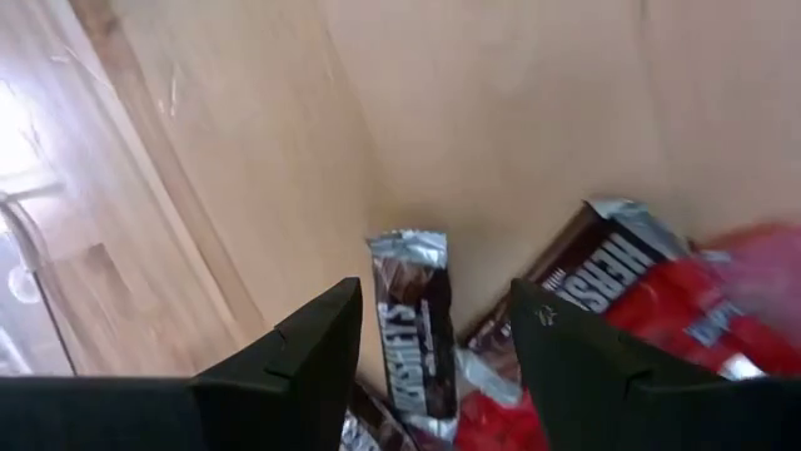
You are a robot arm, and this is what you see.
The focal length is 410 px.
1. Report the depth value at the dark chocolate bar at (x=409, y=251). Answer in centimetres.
about 14.0 cm
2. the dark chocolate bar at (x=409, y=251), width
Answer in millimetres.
about 25 mm
